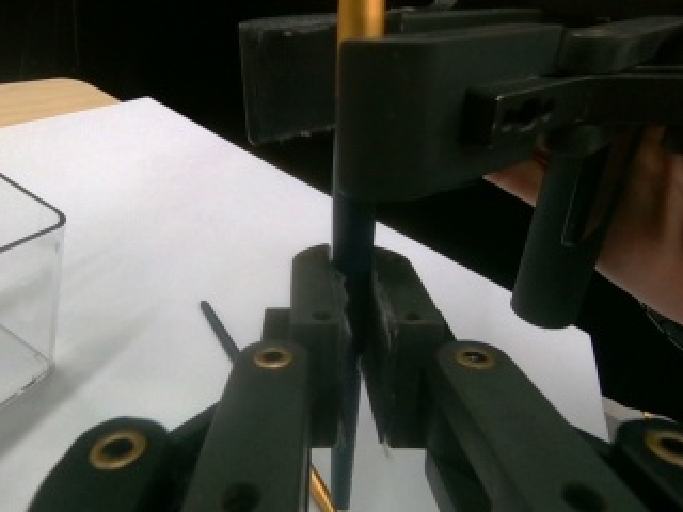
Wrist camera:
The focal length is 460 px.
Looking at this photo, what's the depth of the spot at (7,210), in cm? 17.0 cm
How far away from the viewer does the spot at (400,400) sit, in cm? 7.1 cm
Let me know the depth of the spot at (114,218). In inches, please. 12.0 in
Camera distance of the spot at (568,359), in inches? 15.2 in
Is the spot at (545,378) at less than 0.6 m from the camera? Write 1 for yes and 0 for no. 1
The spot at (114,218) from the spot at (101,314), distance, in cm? 9.0 cm
